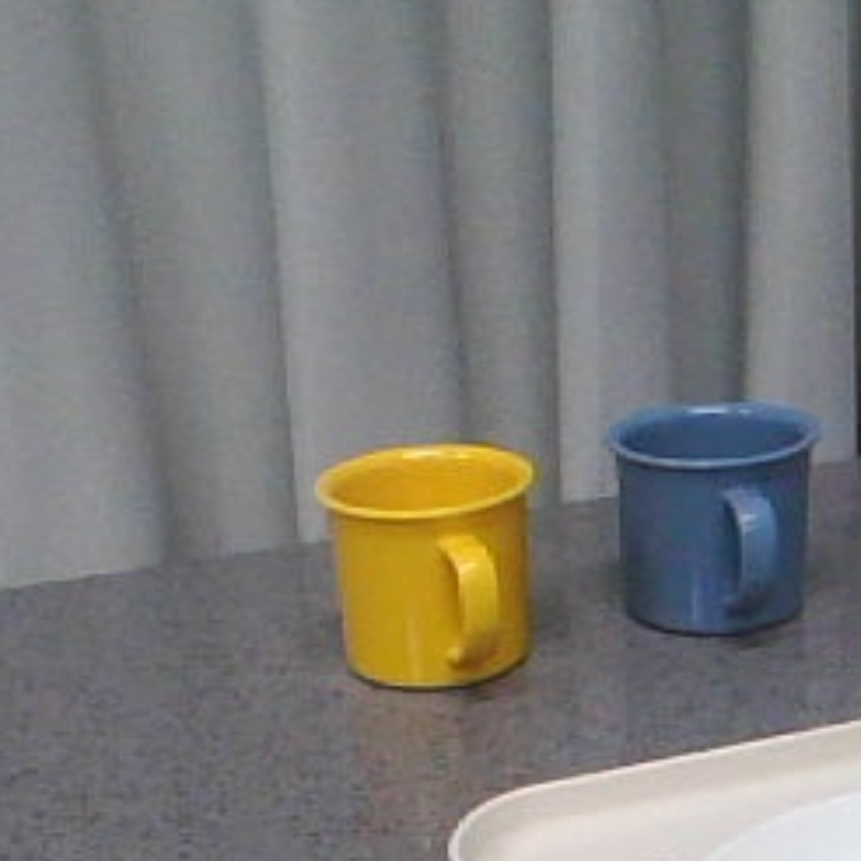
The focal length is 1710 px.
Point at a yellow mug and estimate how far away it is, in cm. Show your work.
Location: (425, 516)
Opposite edges: (337, 567), (526, 567)
Apparent span = 526 − 337 = 189 px
Physical span ≈ 6.7 cm
Depth = focal length × physical span / apparent span = 1710 × 6.7 / 189 = 60.6 cm
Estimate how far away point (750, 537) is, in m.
0.607
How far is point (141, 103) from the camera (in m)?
0.699
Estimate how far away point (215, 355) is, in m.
0.746
